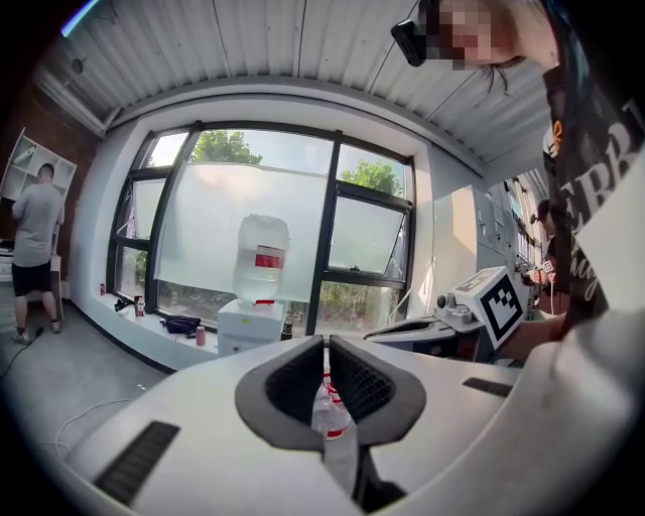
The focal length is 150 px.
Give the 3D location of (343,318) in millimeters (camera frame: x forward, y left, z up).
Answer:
(1443, -173, -580)

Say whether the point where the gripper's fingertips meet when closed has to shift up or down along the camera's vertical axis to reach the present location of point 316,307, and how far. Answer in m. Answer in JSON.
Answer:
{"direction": "down", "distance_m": 0.354}

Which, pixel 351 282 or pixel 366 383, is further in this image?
pixel 351 282

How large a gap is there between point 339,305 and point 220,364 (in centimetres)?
144.1

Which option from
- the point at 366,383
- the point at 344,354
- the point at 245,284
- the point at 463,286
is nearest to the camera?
the point at 366,383

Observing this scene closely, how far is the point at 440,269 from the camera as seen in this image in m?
1.08

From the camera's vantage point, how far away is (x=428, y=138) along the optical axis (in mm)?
1258

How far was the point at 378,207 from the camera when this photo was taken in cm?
148.0

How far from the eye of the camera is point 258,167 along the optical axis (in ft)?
4.25

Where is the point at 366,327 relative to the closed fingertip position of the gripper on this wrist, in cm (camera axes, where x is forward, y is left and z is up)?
(138.1, -41.7, -64.5)

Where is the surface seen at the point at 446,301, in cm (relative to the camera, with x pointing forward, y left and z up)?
(17.0, -16.3, -5.6)

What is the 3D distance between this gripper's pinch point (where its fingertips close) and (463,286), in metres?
0.19

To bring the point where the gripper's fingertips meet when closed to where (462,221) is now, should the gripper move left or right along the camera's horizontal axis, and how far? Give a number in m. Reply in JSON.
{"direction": "right", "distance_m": 1.026}

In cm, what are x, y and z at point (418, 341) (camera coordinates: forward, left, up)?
(13.6, -9.8, -8.6)

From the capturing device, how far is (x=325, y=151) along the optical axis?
1.39 m

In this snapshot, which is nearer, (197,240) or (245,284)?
(245,284)

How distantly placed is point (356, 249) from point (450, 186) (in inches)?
50.13

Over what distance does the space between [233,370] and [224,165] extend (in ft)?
6.08

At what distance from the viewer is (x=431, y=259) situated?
3.908 feet

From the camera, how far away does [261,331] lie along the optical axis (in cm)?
64.0

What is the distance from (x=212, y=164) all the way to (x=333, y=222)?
142.0 cm

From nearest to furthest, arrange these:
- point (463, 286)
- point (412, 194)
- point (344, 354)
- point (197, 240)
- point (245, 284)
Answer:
1. point (344, 354)
2. point (463, 286)
3. point (245, 284)
4. point (197, 240)
5. point (412, 194)

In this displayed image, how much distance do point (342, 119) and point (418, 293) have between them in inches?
74.01

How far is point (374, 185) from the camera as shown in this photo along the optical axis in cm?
150.6

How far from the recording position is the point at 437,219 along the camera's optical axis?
1.16 meters

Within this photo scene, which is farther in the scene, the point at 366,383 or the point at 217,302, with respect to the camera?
the point at 217,302

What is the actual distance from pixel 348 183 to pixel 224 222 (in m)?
1.22
